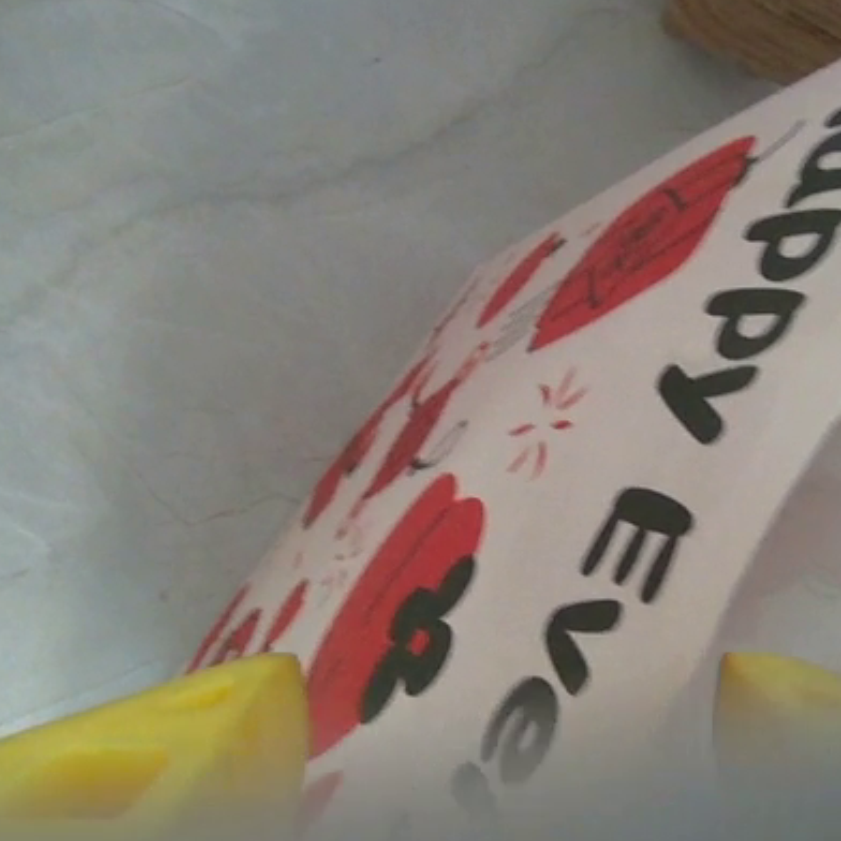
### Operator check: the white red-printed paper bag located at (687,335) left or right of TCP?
right

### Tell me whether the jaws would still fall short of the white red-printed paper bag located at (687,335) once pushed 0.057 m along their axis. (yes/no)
no

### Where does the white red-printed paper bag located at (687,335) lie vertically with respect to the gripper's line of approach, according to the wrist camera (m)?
up by 0.03 m

